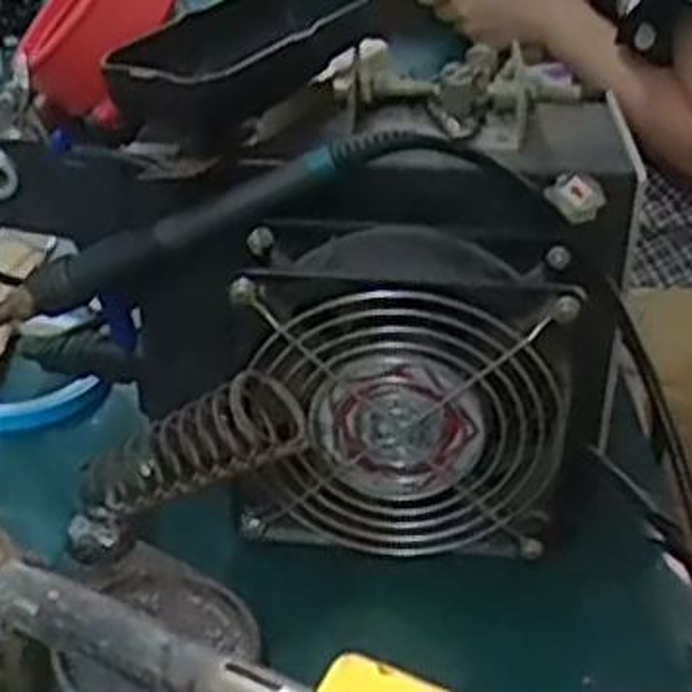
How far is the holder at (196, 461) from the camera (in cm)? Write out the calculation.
Edge pixels: (67, 532), (299, 402)
Real span ~ 9.1 cm
Apparent span = sqrt((299 - 67)**2 + (532 - 402)**2) = 266 px
Focal length ~ 1180 px
Depth = focal length * real span / apparent span = 1180 * 9.1 / 266 = 40.4 cm
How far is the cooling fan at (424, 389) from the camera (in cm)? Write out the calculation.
Edge pixels: (248, 365), (610, 367)
Real span ~ 13.0 cm
Apparent span = sqrt((610 - 248)**2 + (367 - 365)**2) = 362 px
Depth = focal length * real span / apparent span = 1180 * 13.0 / 362 = 42.4 cm
